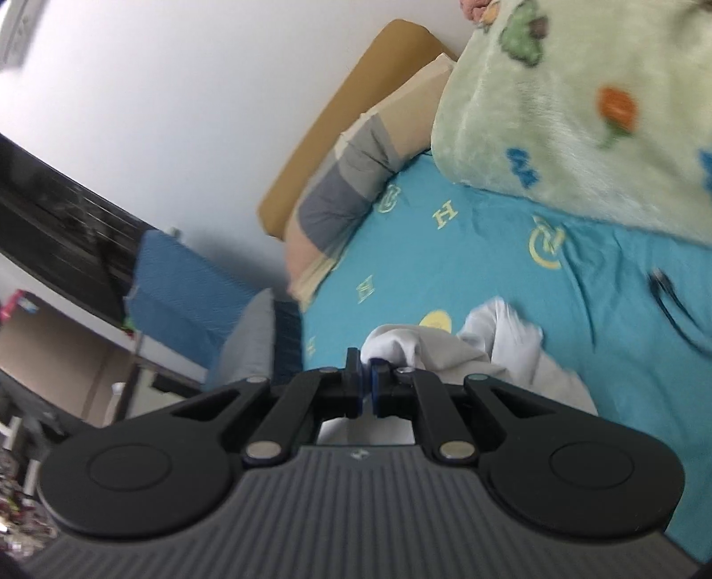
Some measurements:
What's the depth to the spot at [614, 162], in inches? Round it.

9 in

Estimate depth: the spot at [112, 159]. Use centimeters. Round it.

100 cm

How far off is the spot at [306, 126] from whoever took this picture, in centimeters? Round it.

104 cm

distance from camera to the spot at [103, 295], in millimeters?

1459 mm

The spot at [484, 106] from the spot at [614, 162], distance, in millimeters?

163 mm

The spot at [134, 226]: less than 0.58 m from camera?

nope

